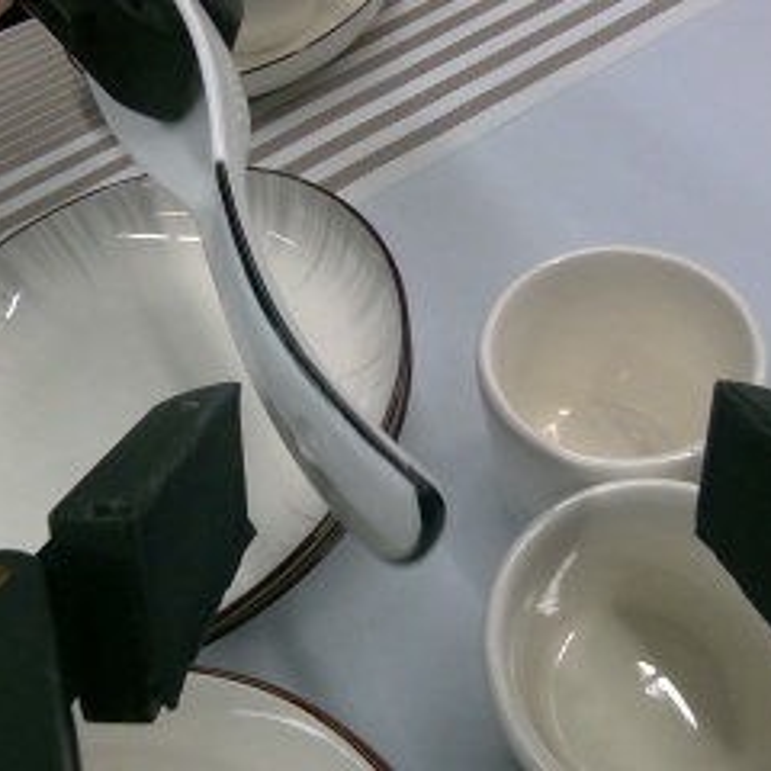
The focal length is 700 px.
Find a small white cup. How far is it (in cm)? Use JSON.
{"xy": [618, 329], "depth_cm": 18.7}
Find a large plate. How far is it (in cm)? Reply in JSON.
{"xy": [75, 329], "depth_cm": 26.3}
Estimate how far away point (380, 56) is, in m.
0.356
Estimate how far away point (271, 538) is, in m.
0.194
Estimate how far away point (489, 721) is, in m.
0.179
